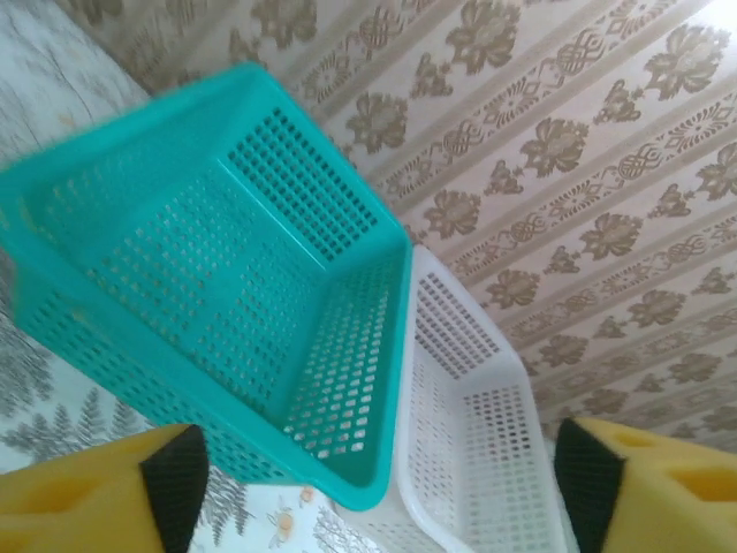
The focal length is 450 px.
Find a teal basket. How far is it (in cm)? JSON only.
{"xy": [209, 262], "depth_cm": 40.4}
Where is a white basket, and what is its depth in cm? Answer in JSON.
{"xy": [472, 478], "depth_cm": 54.0}
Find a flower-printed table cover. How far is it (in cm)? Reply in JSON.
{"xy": [62, 85], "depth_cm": 37.6}
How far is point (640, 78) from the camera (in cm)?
44.0
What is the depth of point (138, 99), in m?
0.444
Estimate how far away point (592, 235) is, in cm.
54.5
